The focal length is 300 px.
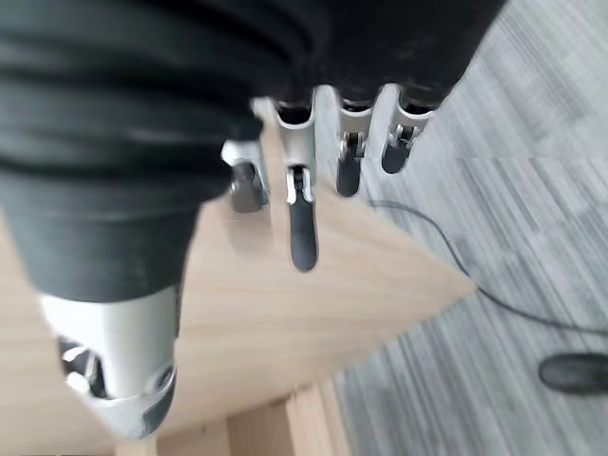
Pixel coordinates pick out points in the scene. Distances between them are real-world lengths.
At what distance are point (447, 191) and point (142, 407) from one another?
71.2 centimetres

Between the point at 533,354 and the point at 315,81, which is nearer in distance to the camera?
the point at 315,81

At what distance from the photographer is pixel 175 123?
4.8 cm

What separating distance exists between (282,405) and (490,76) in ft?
2.878

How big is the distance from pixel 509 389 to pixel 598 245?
0.291 m

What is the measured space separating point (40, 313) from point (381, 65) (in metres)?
0.166

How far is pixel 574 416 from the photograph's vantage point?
482mm

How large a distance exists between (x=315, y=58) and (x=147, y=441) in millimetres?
510

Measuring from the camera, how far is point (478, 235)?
608 mm

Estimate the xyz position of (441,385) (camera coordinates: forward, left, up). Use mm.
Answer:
(612, -308, -289)

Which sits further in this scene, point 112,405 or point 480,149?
point 480,149

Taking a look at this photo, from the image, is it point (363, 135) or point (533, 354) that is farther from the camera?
point (533, 354)

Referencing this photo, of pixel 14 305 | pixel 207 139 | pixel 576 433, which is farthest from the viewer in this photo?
pixel 576 433

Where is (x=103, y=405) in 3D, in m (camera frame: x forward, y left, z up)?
(0.069, 0.043, -0.037)

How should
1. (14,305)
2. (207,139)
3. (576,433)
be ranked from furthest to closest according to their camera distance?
(576,433) > (14,305) > (207,139)

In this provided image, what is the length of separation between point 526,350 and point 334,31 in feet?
2.216

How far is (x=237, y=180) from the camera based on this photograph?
9.7 centimetres

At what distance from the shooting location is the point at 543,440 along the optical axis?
0.501 m

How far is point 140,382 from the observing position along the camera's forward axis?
0.229 ft

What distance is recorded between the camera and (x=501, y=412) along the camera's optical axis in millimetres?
544

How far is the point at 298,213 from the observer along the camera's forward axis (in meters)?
0.116

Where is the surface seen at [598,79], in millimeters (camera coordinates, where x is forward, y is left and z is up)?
(521, -554, 294)

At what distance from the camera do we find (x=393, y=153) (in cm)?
18.0
